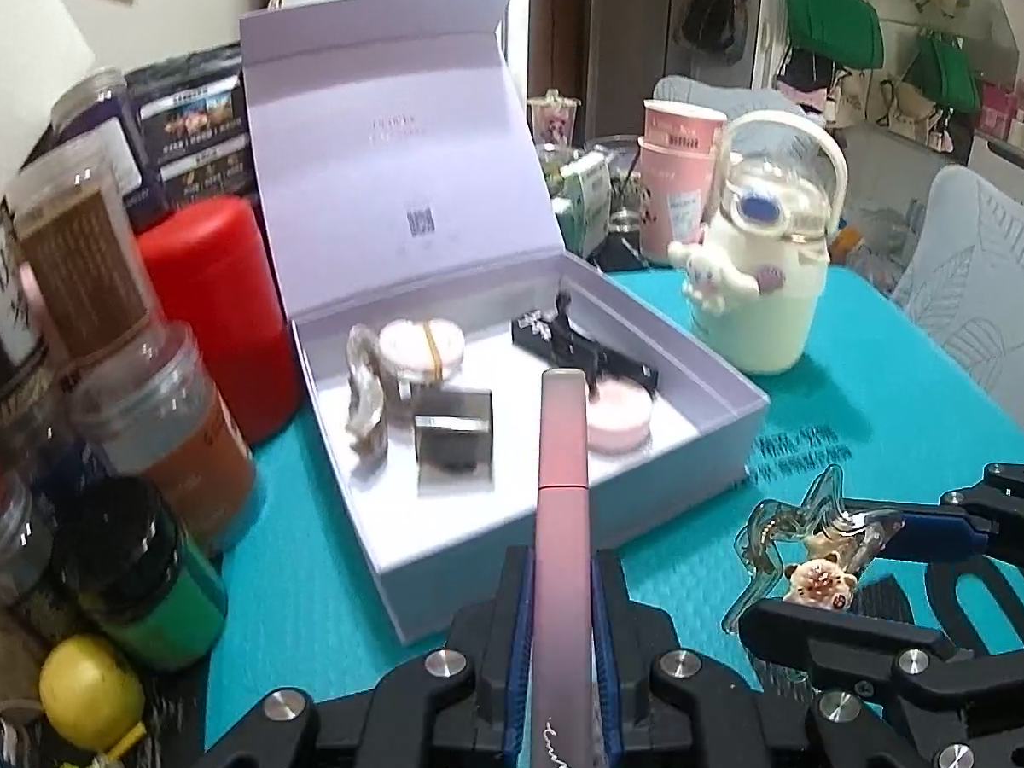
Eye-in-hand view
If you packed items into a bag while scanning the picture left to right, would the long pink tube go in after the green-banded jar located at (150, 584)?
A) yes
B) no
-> A
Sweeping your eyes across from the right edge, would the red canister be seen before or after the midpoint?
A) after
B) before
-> A
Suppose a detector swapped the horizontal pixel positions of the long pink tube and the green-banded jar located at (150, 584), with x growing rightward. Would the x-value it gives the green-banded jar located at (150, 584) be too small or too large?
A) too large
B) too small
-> A
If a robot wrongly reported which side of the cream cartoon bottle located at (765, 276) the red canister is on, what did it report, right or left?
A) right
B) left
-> A
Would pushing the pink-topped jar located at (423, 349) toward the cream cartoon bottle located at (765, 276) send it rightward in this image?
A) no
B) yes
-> B
